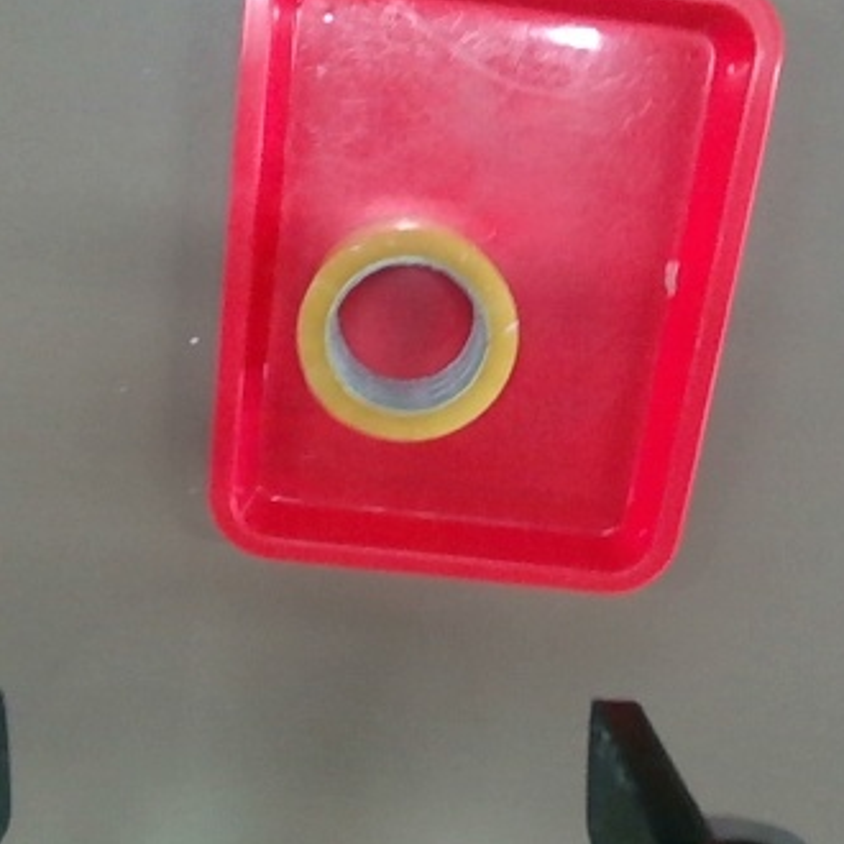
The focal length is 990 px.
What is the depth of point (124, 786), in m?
0.636
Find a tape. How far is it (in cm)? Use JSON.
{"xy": [407, 410], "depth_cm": 51.5}
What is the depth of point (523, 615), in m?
0.600
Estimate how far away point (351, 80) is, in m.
0.515
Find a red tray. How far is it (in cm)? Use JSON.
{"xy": [538, 116], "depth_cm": 51.9}
